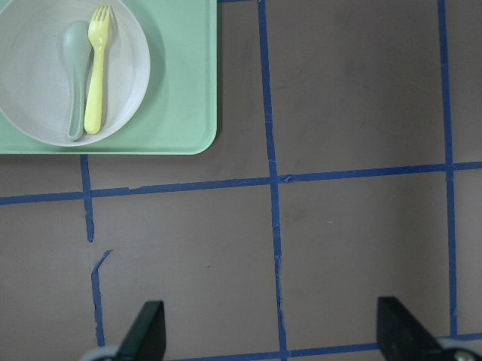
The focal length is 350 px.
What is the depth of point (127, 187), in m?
0.461
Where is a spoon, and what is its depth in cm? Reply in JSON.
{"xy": [77, 48], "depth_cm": 43.9}
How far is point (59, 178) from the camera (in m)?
0.456
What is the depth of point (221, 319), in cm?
48.0
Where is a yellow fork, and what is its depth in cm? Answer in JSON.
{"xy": [99, 22], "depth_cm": 42.7}
